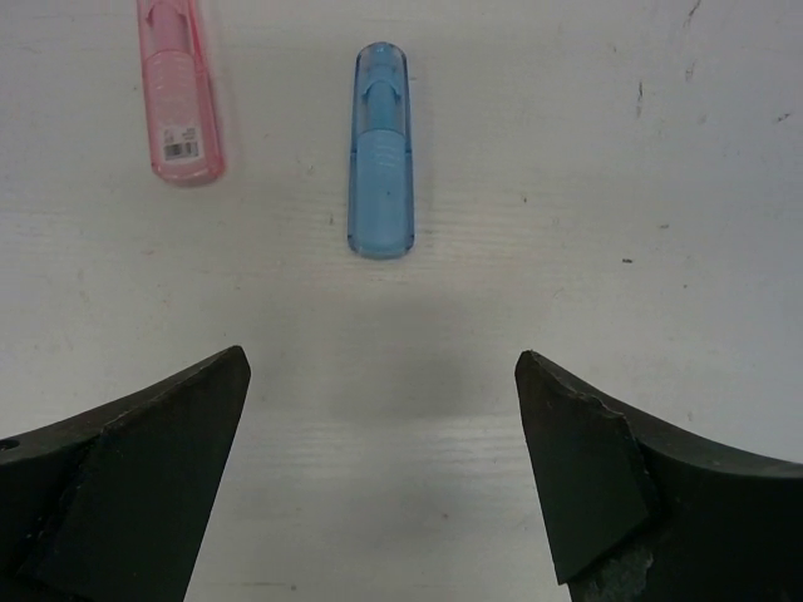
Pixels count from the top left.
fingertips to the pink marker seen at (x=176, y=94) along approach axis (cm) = 10.3
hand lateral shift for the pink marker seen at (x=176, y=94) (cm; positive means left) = +8.3
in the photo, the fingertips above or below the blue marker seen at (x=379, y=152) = below
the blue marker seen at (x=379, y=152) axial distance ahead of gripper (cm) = 8.8
